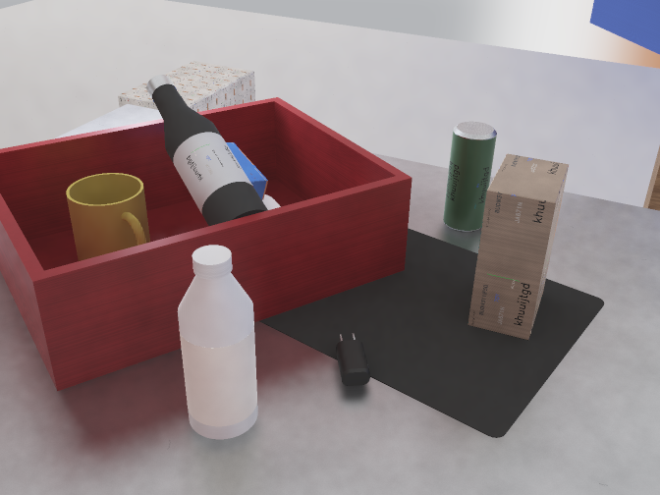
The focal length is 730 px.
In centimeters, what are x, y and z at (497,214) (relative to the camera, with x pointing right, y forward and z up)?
(16.0, 69.8, 3.1)

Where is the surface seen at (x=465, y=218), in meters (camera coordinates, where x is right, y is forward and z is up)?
(0.172, 0.930, 0.037)

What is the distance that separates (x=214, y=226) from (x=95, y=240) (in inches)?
7.21

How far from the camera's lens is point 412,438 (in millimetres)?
632

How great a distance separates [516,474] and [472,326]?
200 millimetres

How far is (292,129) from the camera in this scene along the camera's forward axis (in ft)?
3.21

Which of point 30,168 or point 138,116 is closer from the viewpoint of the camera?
point 30,168

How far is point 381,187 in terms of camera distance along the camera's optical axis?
78.2 cm

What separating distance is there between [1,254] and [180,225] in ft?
0.74

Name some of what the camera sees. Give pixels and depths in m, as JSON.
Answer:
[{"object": "mug", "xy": [110, 219], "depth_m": 0.796}, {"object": "can", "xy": [468, 175], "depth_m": 0.899}, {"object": "bottle", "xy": [203, 158], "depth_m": 0.753}, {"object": "charger", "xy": [353, 362], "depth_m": 0.683}]

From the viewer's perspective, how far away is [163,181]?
0.96 m

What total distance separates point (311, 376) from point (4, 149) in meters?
0.45

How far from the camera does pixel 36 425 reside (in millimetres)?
637

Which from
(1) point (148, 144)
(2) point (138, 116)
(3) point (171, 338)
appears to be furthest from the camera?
(2) point (138, 116)

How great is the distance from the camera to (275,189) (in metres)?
1.03

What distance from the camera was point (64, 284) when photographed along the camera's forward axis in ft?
2.06

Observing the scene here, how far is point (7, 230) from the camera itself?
68.4 cm

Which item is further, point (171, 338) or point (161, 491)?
point (171, 338)
